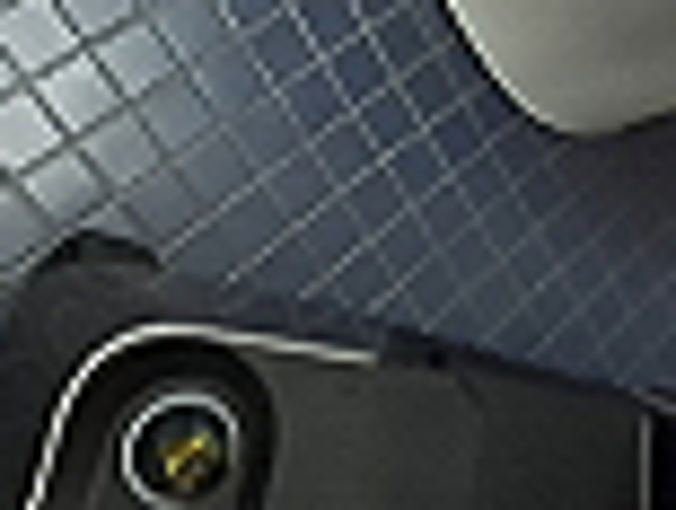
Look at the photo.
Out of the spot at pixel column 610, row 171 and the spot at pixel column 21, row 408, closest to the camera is the spot at pixel column 21, row 408.
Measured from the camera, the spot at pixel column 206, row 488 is 38 cm away.
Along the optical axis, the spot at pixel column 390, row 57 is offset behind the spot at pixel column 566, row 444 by 16 cm.
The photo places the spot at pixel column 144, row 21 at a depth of 61 cm.
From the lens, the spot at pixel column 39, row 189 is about 58 cm away.
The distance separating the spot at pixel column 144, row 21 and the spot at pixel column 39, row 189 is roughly 15 cm.
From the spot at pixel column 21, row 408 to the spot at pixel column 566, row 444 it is 34 cm.
